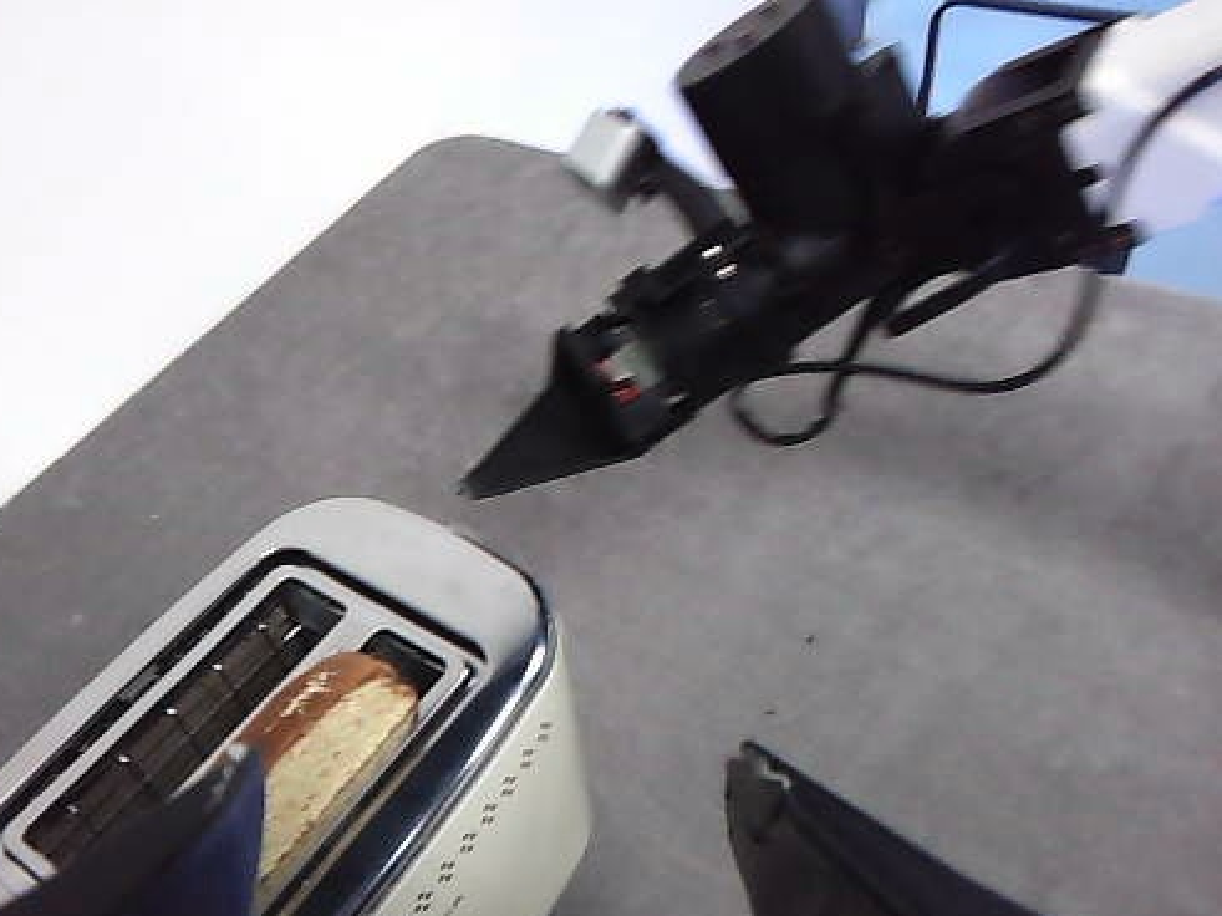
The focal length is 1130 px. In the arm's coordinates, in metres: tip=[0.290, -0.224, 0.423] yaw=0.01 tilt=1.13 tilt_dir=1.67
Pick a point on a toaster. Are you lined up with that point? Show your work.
Toaster: pixel (434, 879)
Spot straight below the gripper: below the picture
Offset right in the picture ≈ -0.071 m
Offset up in the picture ≈ 0.127 m
Picture right, in the arm's axes = (cos(yaw), sin(yaw)) = (cos(0.01), sin(0.01)) = (1.000, 0.010)
Picture up, in the arm's axes = (-sin(yaw), cos(yaw)) = (-0.010, 1.000)
Move = offset right * picture right + offset up * picture up = -0.071 * (1.000, 0.010) + 0.127 * (-0.010, 1.000) = (-0.072, 0.126) m
Goal = tip + move = (0.290, -0.224) + (-0.072, 0.126) = (0.218, -0.098) m
Distance to move = sqrt((-0.072)^2 + 0.126^2) = 0.145 m
Lined up (within 0.02 m)? 0.145 >= 0.02, so no
